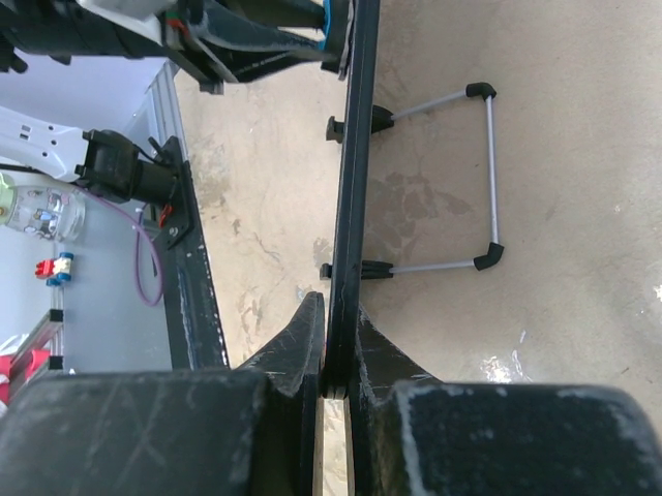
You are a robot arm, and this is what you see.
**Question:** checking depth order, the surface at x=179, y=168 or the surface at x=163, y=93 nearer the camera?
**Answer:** the surface at x=179, y=168

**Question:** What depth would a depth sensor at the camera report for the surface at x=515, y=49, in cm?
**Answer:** 33.1 cm

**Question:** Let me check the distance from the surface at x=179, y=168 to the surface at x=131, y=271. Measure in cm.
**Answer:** 20.3 cm

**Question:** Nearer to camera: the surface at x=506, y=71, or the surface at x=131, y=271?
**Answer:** the surface at x=506, y=71

